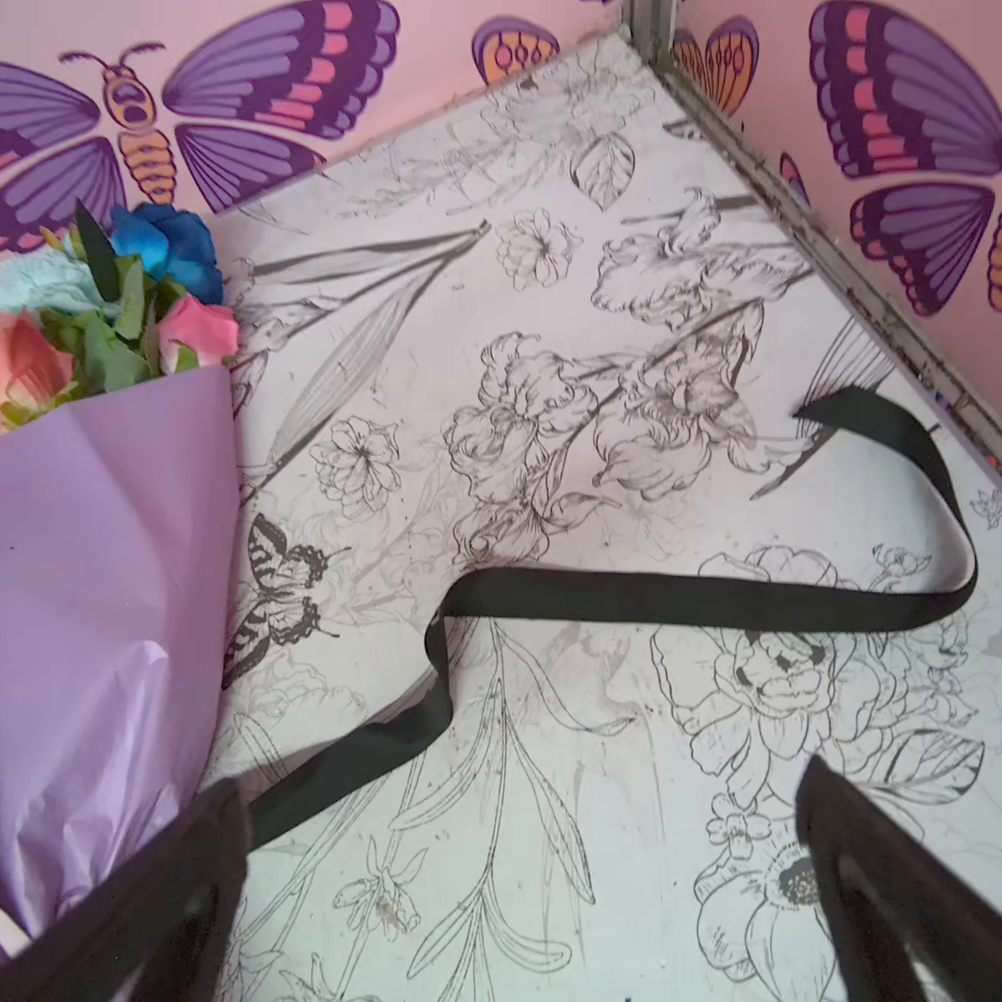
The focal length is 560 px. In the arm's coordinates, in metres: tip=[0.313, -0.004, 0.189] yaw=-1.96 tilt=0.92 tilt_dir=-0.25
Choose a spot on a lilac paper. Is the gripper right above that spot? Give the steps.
Lilac paper: pixel (68, 527)
Going straight down, the gripper lands at: (592, 782)
Offset right in the picture ~ -0.237 m
Offset up in the picture ~ 0.107 m
Picture right, in the arm's axes = (cos(yaw), sin(yaw)) = (cos(-1.96), sin(-1.96)) = (-0.379, -0.925)
Picture up, in the arm's axes = (-sin(yaw), cos(yaw)) = (0.925, -0.379)
Move = offset right * picture right + offset up * picture up = -0.237 * (-0.379, -0.925) + 0.107 * (0.925, -0.379) = (0.189, 0.179) m
Goal = tip + move = (0.313, -0.004) + (0.189, 0.179) = (0.502, 0.175) m
Distance to move = sqrt(0.189**2 + 0.179**2) = 0.260 m
Lined up (within 0.02 m)? 0.260 >= 0.02, so no
